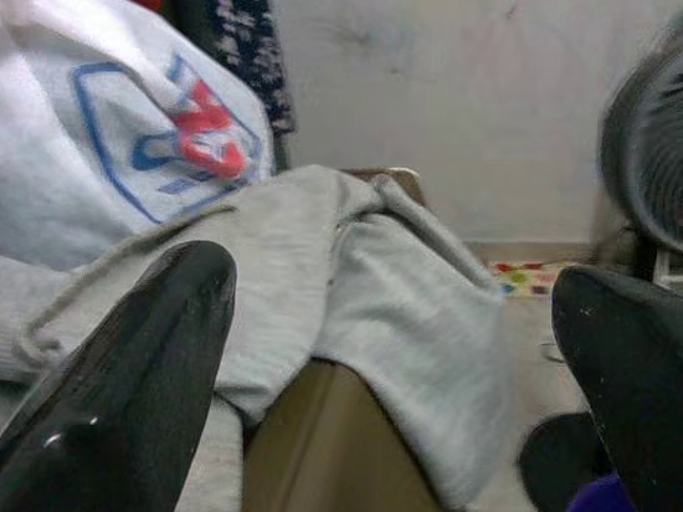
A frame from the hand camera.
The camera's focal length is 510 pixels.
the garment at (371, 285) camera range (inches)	11
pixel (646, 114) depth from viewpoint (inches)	21
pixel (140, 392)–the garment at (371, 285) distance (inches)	9
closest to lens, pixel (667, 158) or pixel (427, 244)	pixel (427, 244)
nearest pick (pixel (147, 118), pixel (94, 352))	pixel (94, 352)
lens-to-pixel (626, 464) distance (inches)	3
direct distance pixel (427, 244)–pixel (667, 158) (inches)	15
